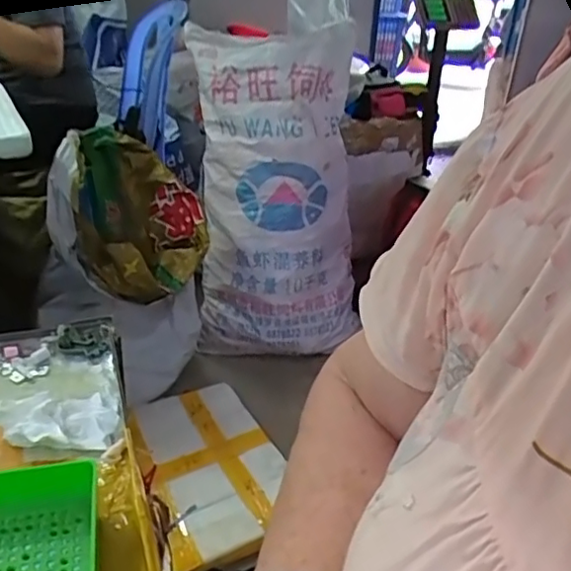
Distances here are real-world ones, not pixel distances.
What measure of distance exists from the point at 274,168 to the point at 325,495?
1.121m

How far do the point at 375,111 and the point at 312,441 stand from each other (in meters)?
1.667

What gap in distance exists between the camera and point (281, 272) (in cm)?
148.2

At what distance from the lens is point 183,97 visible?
210.1 centimetres

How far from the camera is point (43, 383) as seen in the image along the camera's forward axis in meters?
0.486

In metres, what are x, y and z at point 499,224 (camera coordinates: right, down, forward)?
(0.083, -0.024, 0.238)

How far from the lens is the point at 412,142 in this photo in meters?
1.881

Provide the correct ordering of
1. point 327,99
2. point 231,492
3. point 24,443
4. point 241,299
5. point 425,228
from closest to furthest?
point 425,228
point 24,443
point 231,492
point 327,99
point 241,299

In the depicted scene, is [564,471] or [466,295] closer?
[564,471]

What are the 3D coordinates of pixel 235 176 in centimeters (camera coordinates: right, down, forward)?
(-11.4, -25.0, 140.3)

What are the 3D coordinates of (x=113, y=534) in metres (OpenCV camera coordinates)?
(-0.107, 0.155, 0.379)

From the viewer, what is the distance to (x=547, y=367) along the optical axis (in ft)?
0.658

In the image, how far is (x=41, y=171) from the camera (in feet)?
4.899

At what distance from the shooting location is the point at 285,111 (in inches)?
51.50

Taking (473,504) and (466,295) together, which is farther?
(466,295)

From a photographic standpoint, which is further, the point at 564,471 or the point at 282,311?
the point at 282,311

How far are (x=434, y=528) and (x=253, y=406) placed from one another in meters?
1.322

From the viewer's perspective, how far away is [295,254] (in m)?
1.464

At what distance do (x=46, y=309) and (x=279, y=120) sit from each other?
653 mm

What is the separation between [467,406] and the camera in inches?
8.62

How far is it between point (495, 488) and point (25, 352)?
43.0cm

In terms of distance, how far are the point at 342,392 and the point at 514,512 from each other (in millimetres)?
190

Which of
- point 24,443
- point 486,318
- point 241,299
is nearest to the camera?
point 486,318
